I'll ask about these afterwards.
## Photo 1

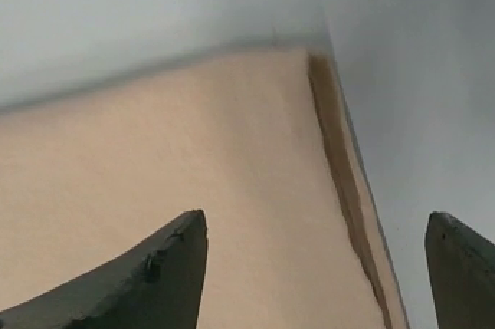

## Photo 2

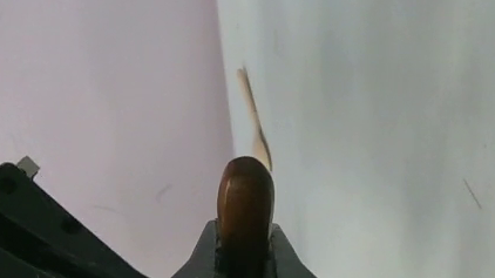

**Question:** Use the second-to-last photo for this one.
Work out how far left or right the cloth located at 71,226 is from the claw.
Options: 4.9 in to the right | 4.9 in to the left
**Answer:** 4.9 in to the left

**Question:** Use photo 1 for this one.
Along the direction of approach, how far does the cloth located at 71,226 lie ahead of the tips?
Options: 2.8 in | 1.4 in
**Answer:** 2.8 in

